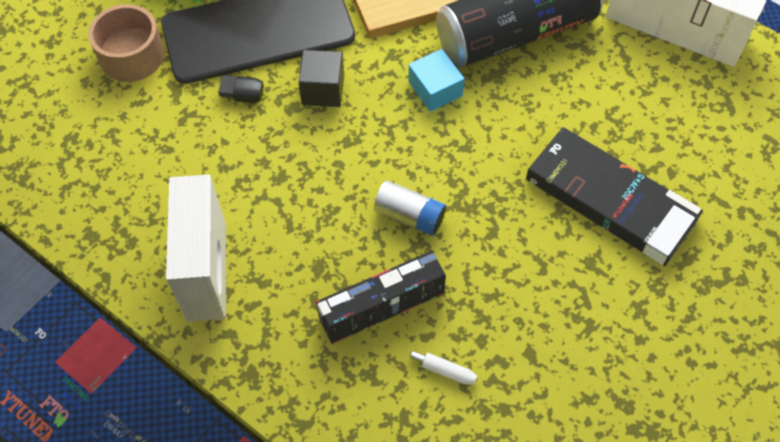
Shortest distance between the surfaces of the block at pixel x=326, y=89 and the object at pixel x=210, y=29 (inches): 0.7
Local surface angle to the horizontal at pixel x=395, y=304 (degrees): 90
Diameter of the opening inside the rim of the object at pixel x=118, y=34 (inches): 1.9
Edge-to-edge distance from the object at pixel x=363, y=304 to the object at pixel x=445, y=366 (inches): 1.3
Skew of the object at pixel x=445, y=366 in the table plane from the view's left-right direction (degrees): 23
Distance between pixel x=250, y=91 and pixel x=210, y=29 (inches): 3.2
